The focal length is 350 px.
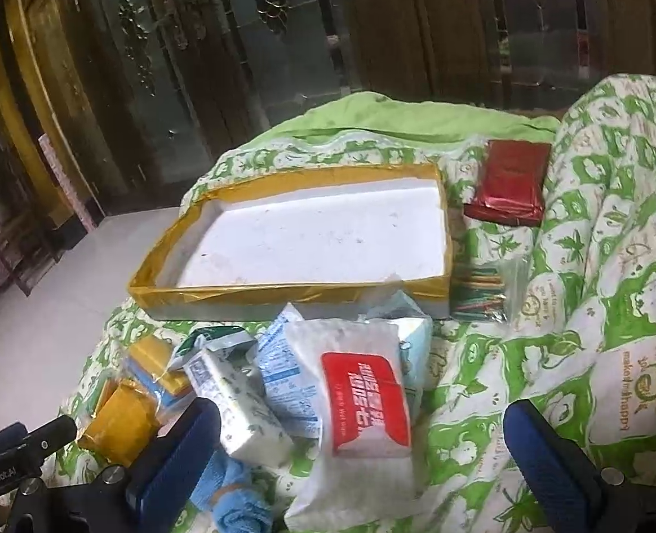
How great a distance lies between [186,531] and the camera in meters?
0.159

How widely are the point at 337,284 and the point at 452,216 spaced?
16.3cm

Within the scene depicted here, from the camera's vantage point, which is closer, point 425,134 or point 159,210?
point 425,134

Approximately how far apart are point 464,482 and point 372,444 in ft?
0.179

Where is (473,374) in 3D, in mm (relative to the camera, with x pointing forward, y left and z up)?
(195, -91, -67)

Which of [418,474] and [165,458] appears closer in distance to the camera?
[165,458]

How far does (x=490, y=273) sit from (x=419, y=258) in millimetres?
67

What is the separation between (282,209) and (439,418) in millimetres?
309

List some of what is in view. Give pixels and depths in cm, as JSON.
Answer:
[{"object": "red label", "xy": [362, 419], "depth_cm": 15.2}, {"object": "red foil pack", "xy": [511, 182], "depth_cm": 30.8}, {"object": "rolled blue cloth", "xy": [240, 515], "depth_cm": 14.2}]

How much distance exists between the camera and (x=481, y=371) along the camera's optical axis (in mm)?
174

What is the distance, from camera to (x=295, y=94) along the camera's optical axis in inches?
47.10

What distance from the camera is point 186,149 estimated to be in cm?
160.5

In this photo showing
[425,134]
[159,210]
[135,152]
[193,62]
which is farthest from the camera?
[159,210]

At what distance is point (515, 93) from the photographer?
85.5 centimetres

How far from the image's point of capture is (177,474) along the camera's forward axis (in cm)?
7.0

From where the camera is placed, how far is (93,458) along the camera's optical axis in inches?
8.21

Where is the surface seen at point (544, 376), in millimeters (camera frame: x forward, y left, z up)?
(129, -98, -48)

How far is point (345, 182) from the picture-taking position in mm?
390
